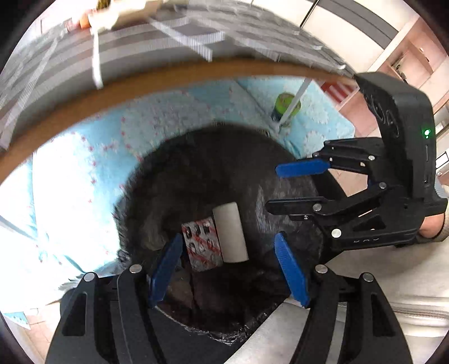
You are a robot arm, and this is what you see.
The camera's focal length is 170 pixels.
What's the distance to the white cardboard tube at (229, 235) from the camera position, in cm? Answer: 28.4 centimeters or so.
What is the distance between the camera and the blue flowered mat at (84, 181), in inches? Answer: That's 9.5 inches.
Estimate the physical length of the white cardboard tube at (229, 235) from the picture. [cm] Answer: Around 10.1 centimeters, longest side.
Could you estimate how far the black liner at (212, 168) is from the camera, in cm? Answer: Approximately 22.3 centimeters.
